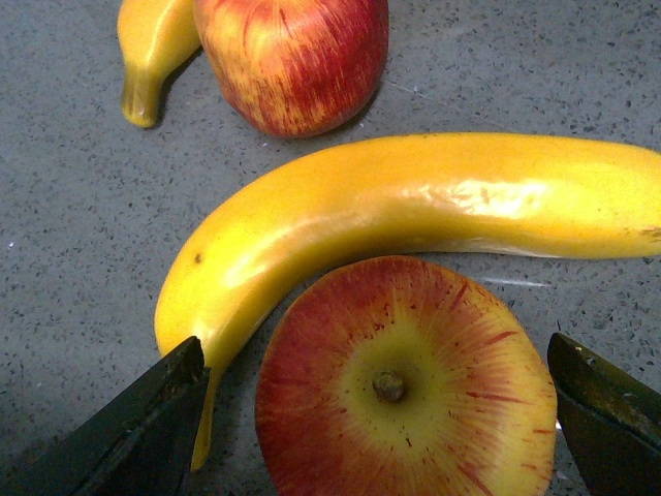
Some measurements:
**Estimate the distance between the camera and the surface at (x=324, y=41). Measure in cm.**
12.8

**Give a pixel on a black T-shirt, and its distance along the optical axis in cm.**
no black T-shirt visible

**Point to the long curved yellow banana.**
(x=414, y=207)

